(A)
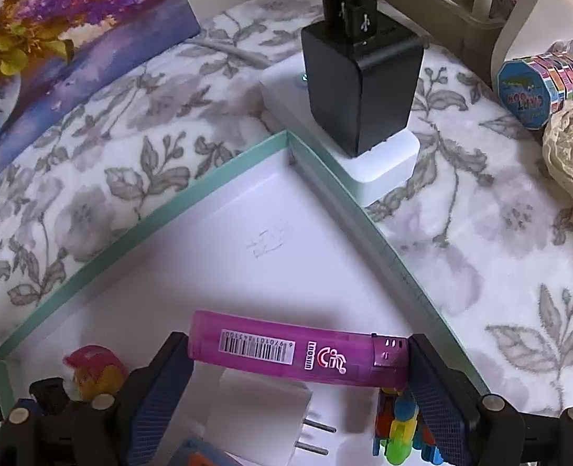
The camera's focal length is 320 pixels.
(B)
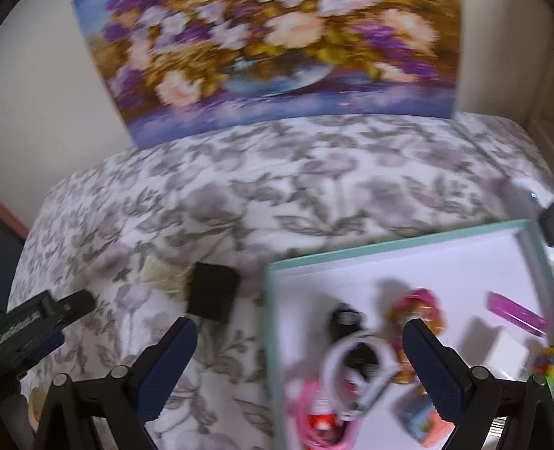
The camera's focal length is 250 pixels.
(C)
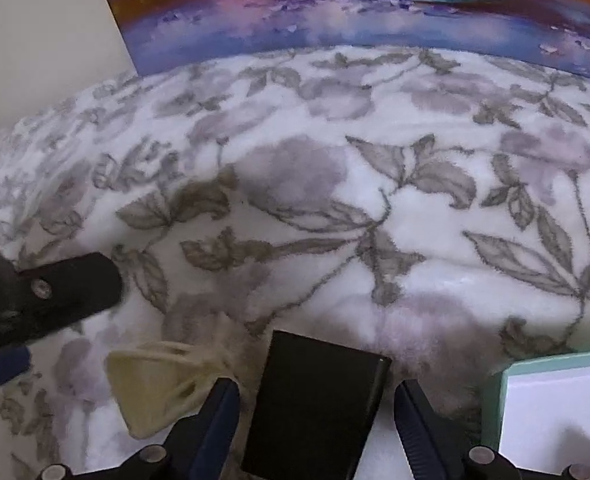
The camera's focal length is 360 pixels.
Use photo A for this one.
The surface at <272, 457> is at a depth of 117 millimetres.
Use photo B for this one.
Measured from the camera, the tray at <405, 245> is 196 millimetres away.
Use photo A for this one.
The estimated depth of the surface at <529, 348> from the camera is 134 millimetres.
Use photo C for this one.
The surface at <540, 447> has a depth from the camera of 93 millimetres.
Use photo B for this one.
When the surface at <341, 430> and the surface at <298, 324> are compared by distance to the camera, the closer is the surface at <341, 430>.
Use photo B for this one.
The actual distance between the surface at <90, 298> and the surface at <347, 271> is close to 226 millimetres.
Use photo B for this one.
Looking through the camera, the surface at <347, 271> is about 216 millimetres away.
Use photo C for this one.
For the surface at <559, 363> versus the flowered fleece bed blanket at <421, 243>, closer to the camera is the surface at <559, 363>.
